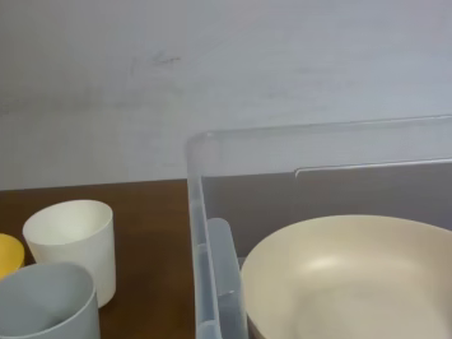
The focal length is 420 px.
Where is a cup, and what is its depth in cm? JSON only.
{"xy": [69, 230], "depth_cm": 37.8}
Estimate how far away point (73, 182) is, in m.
0.644
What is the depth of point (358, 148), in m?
0.371
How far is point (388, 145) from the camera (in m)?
0.369
